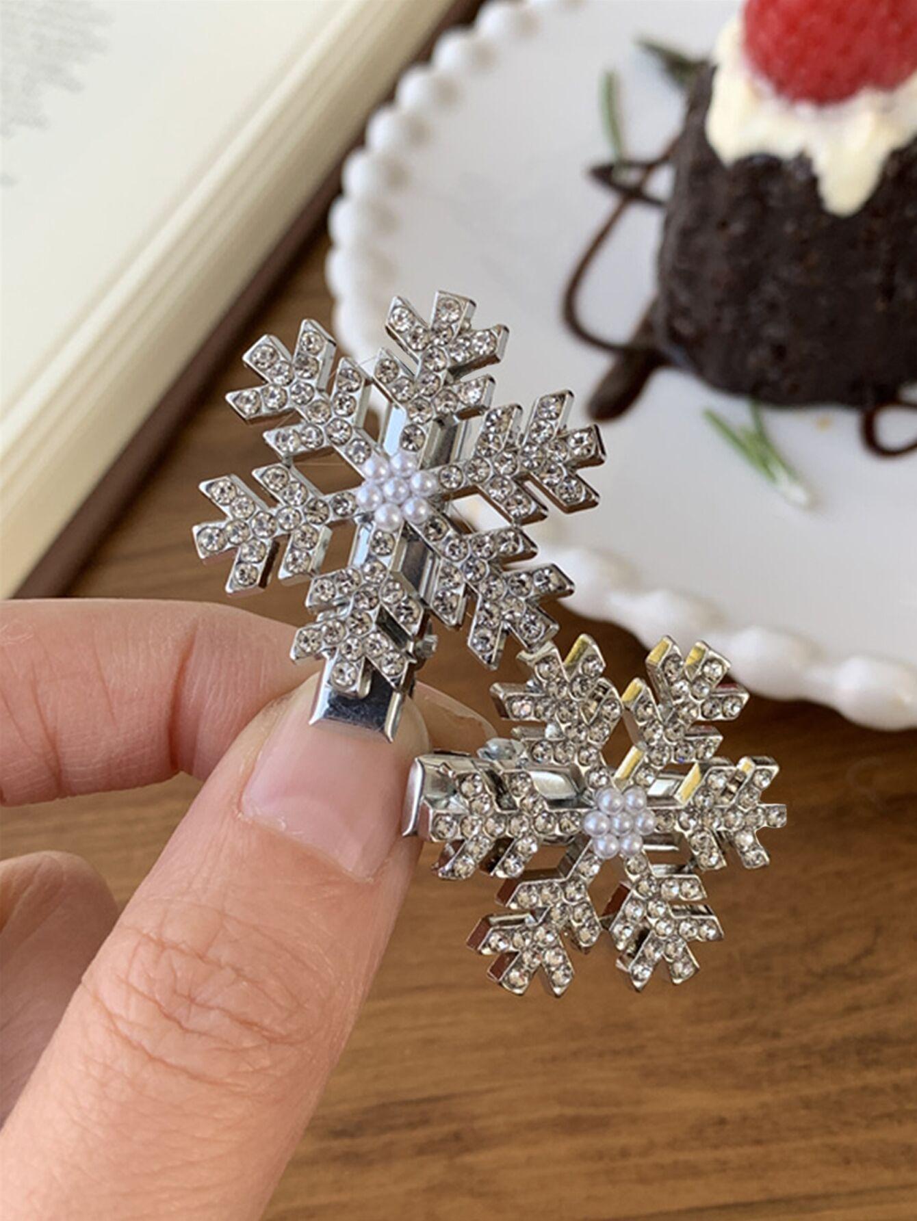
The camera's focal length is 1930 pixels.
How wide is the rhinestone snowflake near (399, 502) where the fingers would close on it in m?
roughly 0.03 metres

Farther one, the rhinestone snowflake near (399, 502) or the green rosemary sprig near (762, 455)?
the green rosemary sprig

